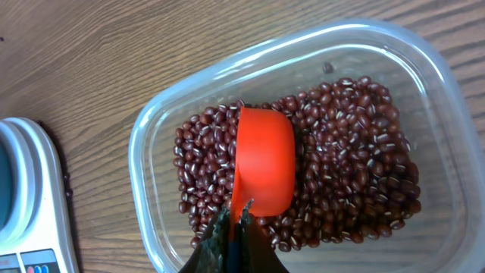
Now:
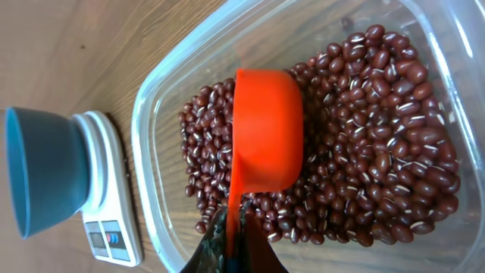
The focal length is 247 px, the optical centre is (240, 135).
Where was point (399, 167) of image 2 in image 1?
[375, 181]
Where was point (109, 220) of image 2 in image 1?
[36, 249]
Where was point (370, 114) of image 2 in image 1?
[351, 140]
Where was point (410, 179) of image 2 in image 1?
[385, 189]
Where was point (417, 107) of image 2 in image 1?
[389, 137]
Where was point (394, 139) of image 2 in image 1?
[372, 160]
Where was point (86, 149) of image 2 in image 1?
[13, 164]
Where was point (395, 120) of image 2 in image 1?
[371, 146]
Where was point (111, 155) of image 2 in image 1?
[48, 171]
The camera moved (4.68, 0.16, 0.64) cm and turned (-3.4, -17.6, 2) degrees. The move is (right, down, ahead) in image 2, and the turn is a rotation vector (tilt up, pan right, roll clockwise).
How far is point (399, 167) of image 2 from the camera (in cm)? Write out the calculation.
In image 1: (375, 181)
Lens distortion: small
With the camera's turn undone = (375, 181) rotated by (3.4, 17.6, -2) degrees = (498, 169)
Disparity in x = 498 - 399 = 99 px
Pixels from centre = 498 - 240 = 258 px
Depth = (focal length * move right - pixels from centre * move ahead) / disparity = (247 * 4.68 - 258 * 0.64) / 99 = (1155.96 - 165.12) / 99 = 990.84 / 99 = 10.0 cm
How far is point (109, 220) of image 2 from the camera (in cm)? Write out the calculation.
In image 1: (36, 249)
Lens distortion: small
With the camera's turn undone = (36, 249) rotated by (3.4, 17.6, -2) degrees = (146, 219)
Disparity in x = 146 - 109 = 37 px
Pixels from centre = 146 - 240 = -94 px
Depth = (focal length * move right - pixels from centre * move ahead) / disparity = (247 * 4.68 - (-94) * 0.64) / 37 = (1155.96 - (-60.16)) / 37 = 1216.12 / 37 = 32.9 cm
